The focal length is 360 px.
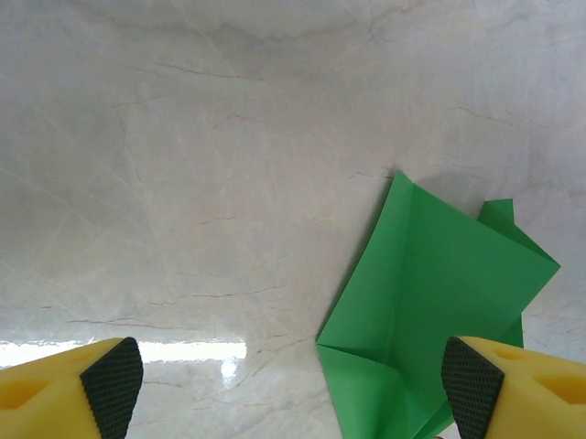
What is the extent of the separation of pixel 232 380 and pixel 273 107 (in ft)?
0.41

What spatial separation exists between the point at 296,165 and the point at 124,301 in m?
0.09

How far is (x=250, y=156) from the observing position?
0.15 m

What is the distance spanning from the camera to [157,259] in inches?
5.52

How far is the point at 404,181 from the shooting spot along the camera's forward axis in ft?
0.63

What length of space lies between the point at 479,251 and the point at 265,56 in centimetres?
13.2

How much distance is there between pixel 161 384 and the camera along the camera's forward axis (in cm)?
15.2

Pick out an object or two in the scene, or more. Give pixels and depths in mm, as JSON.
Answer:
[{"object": "plane", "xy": [439, 293], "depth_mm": 188}]

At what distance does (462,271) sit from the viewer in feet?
0.58

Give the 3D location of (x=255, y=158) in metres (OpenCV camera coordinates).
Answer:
(-0.013, -0.026, 0.151)

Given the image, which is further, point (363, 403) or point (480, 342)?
point (363, 403)

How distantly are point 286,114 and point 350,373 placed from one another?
14.6cm

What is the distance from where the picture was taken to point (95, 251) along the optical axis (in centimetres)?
12.9

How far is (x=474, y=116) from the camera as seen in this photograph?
0.21m

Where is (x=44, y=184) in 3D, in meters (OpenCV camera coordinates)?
(-0.080, -0.012, 0.117)

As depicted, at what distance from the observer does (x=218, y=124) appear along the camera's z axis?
0.14 metres

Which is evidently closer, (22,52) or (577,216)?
(22,52)

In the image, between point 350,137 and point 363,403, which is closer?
point 350,137
